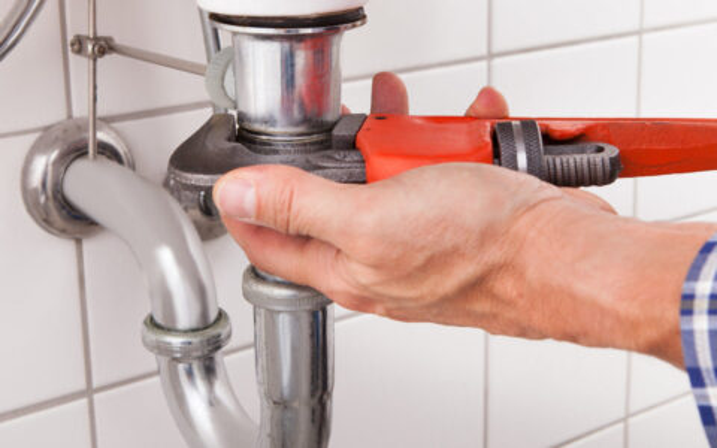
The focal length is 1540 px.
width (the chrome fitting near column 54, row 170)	0.066 metres
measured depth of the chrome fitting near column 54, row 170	0.882 metres
